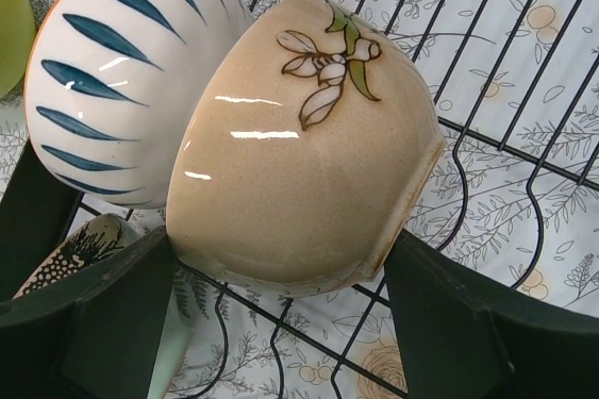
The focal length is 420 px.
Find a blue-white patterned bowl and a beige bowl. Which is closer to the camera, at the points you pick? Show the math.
Blue-white patterned bowl: pixel (131, 45), depth ≈ 13.5 cm
Beige bowl: pixel (313, 143), depth ≈ 11.3 cm
Depths: 11.3 < 13.5
Closer to the camera: beige bowl
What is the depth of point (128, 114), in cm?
13.9
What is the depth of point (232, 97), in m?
0.114
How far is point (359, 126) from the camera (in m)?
0.115
